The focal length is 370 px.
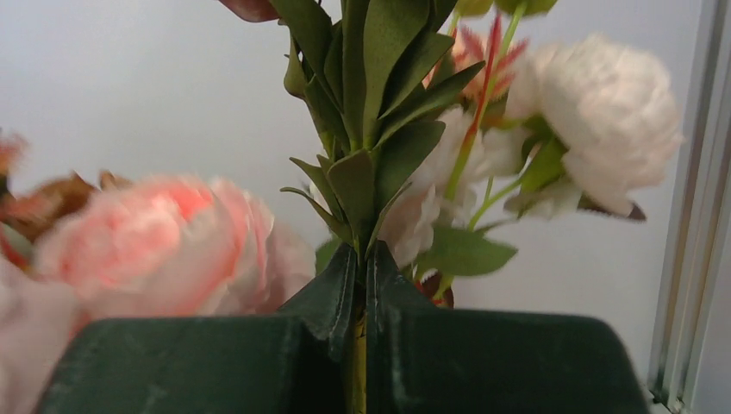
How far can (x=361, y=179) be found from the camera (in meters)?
0.11

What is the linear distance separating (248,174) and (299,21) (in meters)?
0.23

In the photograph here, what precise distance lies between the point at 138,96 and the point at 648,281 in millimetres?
524

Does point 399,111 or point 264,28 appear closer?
point 399,111

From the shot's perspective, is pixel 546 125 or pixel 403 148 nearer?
pixel 403 148

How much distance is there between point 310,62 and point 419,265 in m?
0.08

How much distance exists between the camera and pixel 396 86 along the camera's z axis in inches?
4.13

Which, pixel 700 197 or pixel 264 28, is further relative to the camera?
pixel 700 197

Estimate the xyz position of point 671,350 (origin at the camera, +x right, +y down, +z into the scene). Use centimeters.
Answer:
(35.0, 16.4, 41.3)

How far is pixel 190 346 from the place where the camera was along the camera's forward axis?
32mm

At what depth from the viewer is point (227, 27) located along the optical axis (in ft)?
0.90

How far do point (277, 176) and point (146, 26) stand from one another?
145mm

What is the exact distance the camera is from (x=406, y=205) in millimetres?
125

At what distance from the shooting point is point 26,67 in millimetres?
268

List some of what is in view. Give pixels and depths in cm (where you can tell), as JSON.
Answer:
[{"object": "pink bloom", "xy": [164, 247]}, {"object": "metal post", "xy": [690, 216], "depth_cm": 35.2}]

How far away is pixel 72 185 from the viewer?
139 millimetres

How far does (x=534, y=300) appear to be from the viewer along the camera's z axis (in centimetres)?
39.3

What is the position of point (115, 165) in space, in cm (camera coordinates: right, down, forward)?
(-20.1, -3.2, 29.8)
